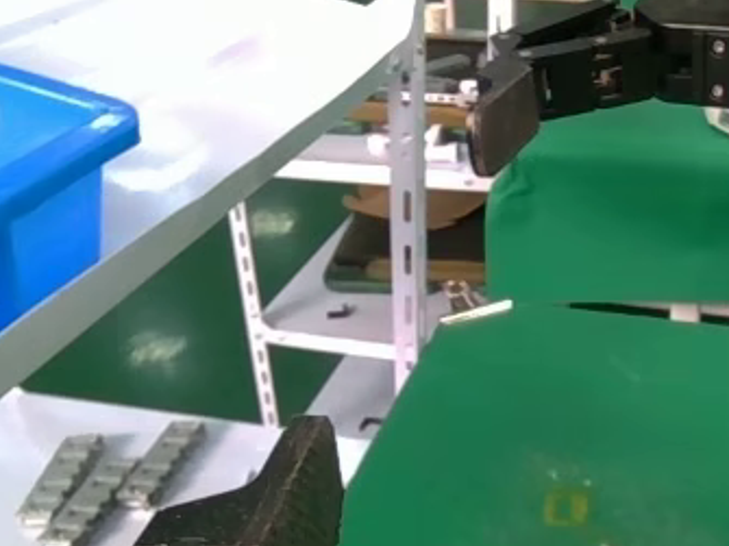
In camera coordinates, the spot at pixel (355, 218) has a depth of 2.231 m.
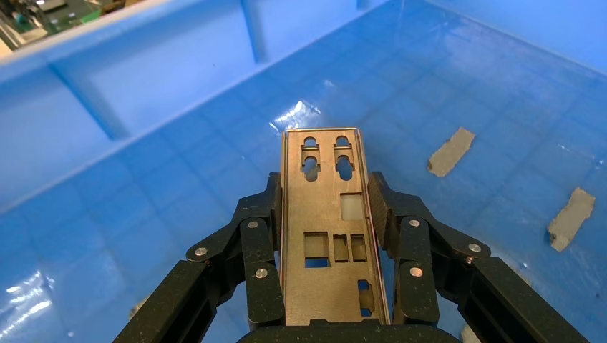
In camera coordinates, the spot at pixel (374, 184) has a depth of 0.153 m.
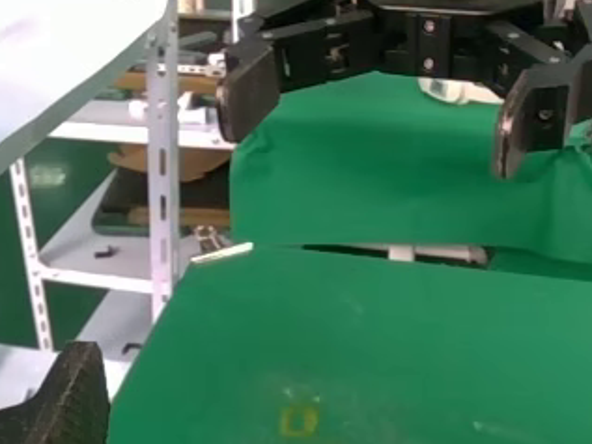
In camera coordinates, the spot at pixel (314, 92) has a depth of 1.469 m.
